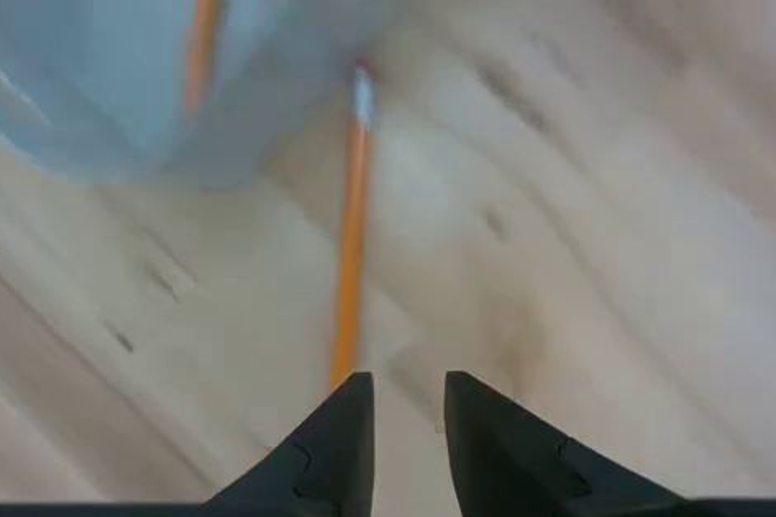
<question>How far are the pincers' tips from the pencil at pixel (348, 247)?</question>
<answer>Around 9.1 centimeters.</answer>
